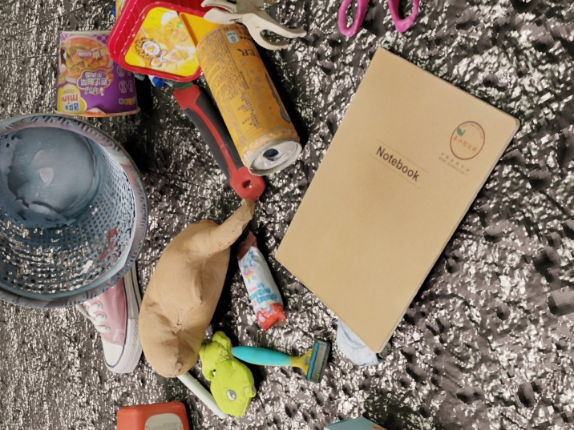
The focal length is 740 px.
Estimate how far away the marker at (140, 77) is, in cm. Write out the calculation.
Opposite edges: (111, 8), (164, 88)
Real size across the view ~ 11.9 cm
Apparent size = sqrt((164 - 111)**2 + (88 - 8)**2) = 96 px
Distance = focal length * real size / apparent size = 740 * 11.9 / 96 = 91.7 cm
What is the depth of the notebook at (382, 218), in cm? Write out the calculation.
Opposite edges: (455, 85), (322, 301)
Real size across the view ~ 20.7 cm
Apparent size = sqrt((455 - 322)**2 + (301 - 85)**2) = 254 px
Distance = focal length * real size / apparent size = 740 * 20.7 / 254 = 60.3 cm
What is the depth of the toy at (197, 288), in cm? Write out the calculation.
Opposite edges: (243, 199), (175, 376)
Real size across the view ~ 20.7 cm
Apparent size = sqrt((243 - 175)**2 + (376 - 199)**2) = 190 px
Distance = focal length * real size / apparent size = 740 * 20.7 / 190 = 80.6 cm
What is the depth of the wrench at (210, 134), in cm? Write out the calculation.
Opposite edges: (163, 78), (256, 199)
Real size across the view ~ 17.0 cm
Apparent size = sqrt((256 - 163)**2 + (199 - 78)**2) = 153 px
Distance = focal length * real size / apparent size = 740 * 17.0 / 153 = 82.2 cm
